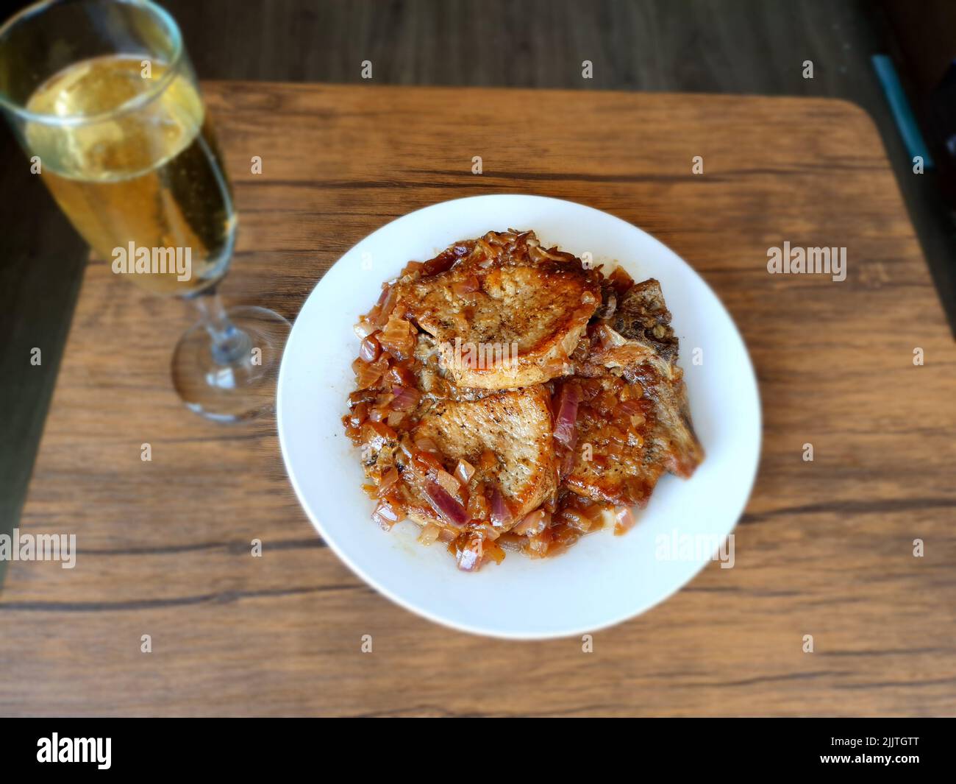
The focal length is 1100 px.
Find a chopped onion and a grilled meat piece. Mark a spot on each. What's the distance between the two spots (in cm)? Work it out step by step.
Chopped onion: at (567, 416), depth ~ 54.8 cm
Grilled meat piece: at (651, 389), depth ~ 56.1 cm
Difference across the image ~ 4.6 cm
Depth difference = 56.1 - 54.8 = 1.3 cm
Straight-line distance = sqrt(difference across the image**2 + depth difference**2) = sqrt(4.6**2 + 1.3**2) = 4.8 cm
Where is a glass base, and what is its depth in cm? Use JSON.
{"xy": [233, 370], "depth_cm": 60.1}
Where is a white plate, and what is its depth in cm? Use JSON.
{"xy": [598, 555], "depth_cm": 52.9}
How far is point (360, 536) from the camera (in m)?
0.514
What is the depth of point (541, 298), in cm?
52.4
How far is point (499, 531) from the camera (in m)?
0.531
